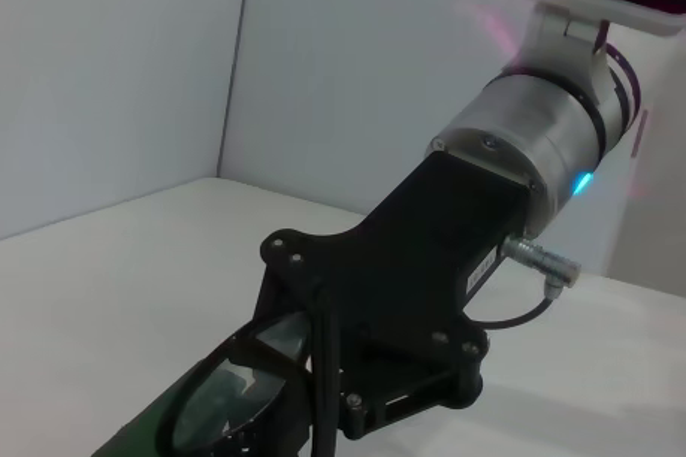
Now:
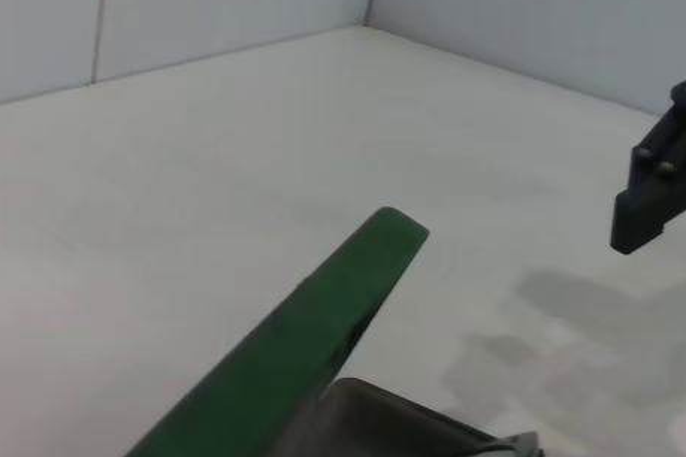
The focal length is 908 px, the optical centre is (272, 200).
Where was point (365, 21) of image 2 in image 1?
[217, 173]
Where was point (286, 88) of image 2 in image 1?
[138, 243]
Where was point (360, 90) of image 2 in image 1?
[208, 239]
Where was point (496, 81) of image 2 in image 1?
[334, 221]
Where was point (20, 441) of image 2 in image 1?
out of view
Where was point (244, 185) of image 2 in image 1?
[95, 340]
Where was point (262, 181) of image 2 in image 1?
[112, 334]
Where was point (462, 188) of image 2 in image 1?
hidden
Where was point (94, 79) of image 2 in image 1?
out of view
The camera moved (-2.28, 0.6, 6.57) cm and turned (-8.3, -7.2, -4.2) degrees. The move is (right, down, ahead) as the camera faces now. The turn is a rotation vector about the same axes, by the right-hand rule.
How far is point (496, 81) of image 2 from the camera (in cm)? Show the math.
Match in image 1: (334, 221)
Lens distortion: small
Corrected for the turn = (334, 221) rotated by (8.3, 7.2, 4.2) degrees = (454, 97)
Parallax in x = 454 - 496 = -42 px
Pixels from centre = 454 - 272 = 182 px
Depth = (focal length * move right - pixels from centre * move ahead) / parallax = (908 * (-2.28) - 182 * 6.57) / (-42) = (-2070.24 - 1195.74) / (-42) = -3265.98 / (-42) = 77.8 cm
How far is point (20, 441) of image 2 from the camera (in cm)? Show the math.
Match in image 1: out of view, so can't triangulate
Depth by eye ~ 27.0 cm
